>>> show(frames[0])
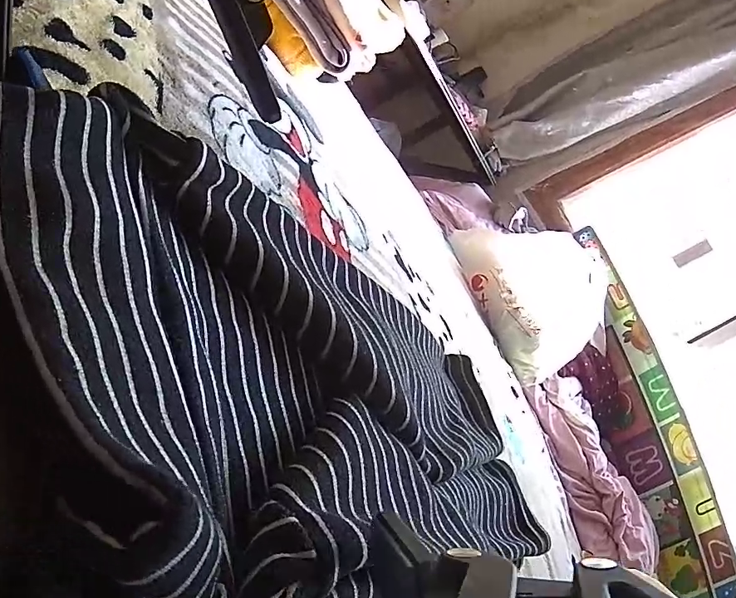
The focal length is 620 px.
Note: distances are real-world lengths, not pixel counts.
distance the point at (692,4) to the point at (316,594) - 269 cm
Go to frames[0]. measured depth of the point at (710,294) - 187 cm
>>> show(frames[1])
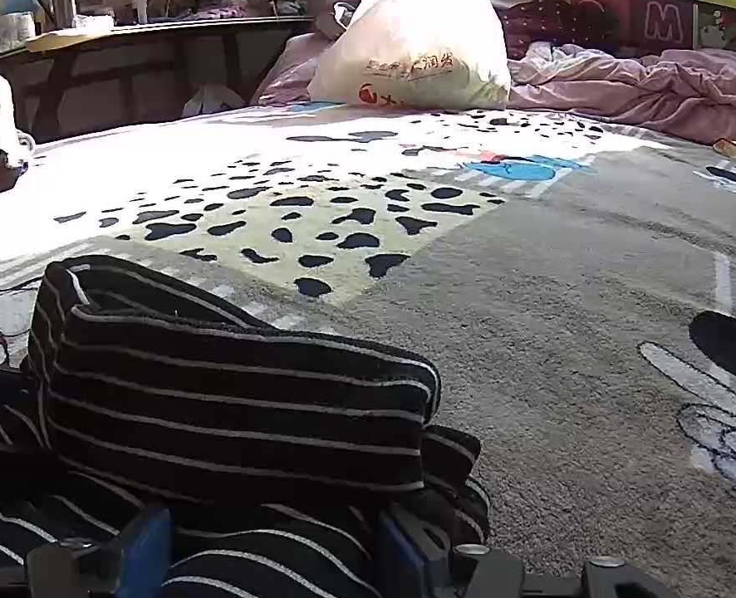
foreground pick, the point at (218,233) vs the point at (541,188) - The point at (218,233)
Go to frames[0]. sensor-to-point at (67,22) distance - 22 cm
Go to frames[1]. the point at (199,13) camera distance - 166 cm
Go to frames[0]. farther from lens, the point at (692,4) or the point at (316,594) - The point at (692,4)
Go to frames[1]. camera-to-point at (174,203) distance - 48 cm
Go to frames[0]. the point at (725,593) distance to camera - 144 cm
